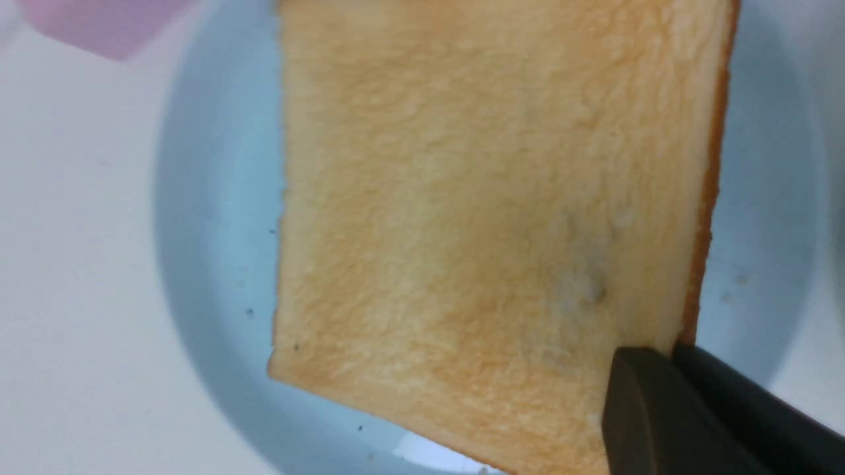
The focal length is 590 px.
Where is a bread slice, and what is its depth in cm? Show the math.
Position in the image: (489, 218)
Edges: (281, 228), (708, 239)
Apparent size = √((708 − 281)² + (239 − 228)²) = 427 px
Actual size ≈ 10.3 cm
Distance = focal length × actual size / apparent size = 590 × 10.3 / 427 = 14.2 cm
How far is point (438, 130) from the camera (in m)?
0.146
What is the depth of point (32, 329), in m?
0.219
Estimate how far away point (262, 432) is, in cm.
19.3
